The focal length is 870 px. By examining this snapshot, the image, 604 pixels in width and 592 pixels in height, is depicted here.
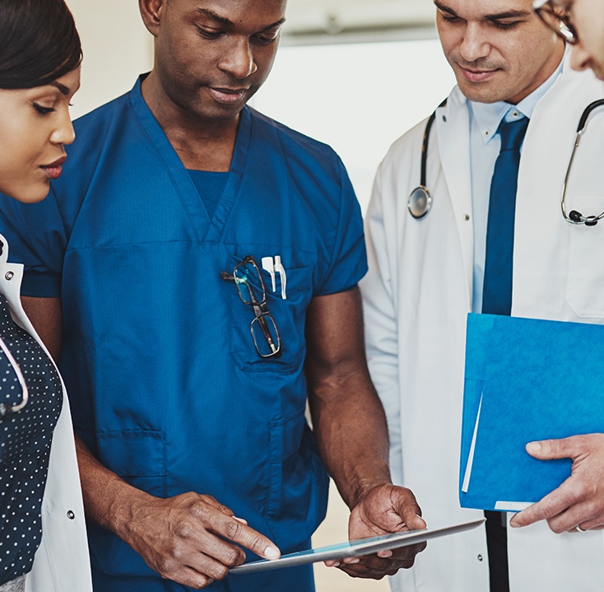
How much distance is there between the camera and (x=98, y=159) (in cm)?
153

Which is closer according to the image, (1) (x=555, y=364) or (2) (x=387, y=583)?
(1) (x=555, y=364)

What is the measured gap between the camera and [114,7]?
2.99 meters

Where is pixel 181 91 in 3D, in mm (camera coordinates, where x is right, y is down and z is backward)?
(-209, -354, -1510)

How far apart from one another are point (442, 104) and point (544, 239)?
38 centimetres

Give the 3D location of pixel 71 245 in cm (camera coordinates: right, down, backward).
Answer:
(-39, -8, -147)

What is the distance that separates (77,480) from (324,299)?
1.93ft

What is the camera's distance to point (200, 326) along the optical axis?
1.49 meters

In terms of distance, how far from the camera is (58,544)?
4.47ft

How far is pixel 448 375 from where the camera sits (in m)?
1.74

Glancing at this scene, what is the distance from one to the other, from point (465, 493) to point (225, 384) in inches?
17.2

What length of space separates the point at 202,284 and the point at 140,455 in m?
0.31

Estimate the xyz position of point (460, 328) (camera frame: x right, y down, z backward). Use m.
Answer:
(0.31, 0.06, -1.72)

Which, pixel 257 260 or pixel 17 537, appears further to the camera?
pixel 257 260

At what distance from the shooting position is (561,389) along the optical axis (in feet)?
4.64

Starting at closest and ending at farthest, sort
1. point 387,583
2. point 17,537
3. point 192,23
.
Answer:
point 17,537
point 192,23
point 387,583

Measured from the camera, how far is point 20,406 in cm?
112

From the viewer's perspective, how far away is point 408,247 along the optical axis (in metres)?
1.81

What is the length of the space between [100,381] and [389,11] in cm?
336

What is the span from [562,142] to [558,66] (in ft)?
0.60

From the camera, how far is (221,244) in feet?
4.99

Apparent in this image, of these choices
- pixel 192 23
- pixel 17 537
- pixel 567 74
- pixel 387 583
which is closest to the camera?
pixel 17 537
